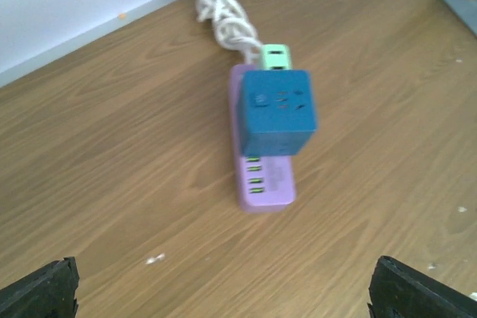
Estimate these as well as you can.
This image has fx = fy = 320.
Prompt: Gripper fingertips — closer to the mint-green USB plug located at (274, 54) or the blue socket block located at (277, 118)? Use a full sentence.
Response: In the comparison of the mint-green USB plug located at (274, 54) and the blue socket block located at (277, 118), the gripper's nearest is the blue socket block.

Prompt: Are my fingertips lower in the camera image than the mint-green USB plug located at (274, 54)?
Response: Yes.

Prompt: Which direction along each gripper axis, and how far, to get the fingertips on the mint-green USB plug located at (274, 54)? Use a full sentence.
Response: The fingertips will meet the mint-green USB plug located at (274, 54) after a gripper-frame move of 51 mm right, 39 mm up and 242 mm forward.

